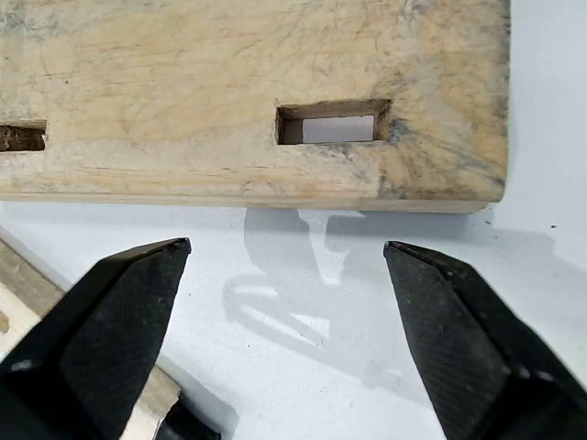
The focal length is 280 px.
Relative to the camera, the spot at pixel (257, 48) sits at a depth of 9.5 cm.
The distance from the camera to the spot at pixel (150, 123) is 10.3 cm.
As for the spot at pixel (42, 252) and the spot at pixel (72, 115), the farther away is the spot at pixel (42, 252).
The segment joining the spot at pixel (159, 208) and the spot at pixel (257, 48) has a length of 8.6 cm.
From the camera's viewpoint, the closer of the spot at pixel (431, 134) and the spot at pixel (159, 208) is the spot at pixel (431, 134).
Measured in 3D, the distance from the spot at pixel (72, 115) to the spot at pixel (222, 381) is 13.1 cm.
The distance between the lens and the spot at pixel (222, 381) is 13.2 cm.
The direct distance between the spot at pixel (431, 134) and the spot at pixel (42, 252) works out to 19.7 cm.
